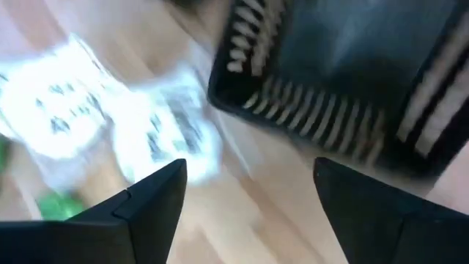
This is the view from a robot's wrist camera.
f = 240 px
1. The black basket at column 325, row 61 is on the left or the right of the end effector?
A) left
B) right
B) right
2. Would the hand remain short of the black basket following a 4.8 centimetres forward move along its axis?
A) Yes
B) No
A) Yes
3. Seen from my wrist camera, is the black basket above or below my line, and how far?
A) 4.4 centimetres up
B) 4.4 centimetres down
A) 4.4 centimetres up
